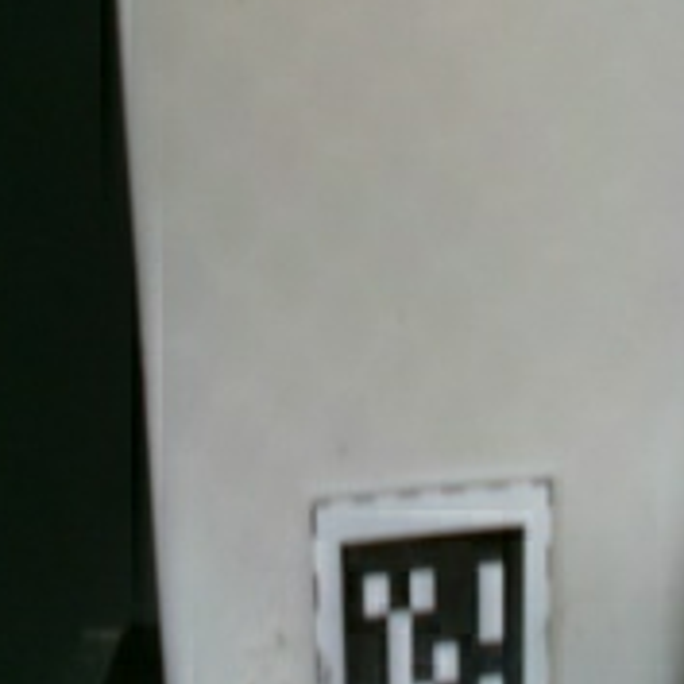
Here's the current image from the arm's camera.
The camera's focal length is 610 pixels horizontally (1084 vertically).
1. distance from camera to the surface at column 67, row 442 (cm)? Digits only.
24.3
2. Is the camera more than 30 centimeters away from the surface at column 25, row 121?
no
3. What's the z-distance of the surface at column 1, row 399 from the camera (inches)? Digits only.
9.5
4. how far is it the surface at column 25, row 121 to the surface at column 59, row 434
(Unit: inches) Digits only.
2.6
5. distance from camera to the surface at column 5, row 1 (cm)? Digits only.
22.3
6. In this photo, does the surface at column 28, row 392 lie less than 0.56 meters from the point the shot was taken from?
yes
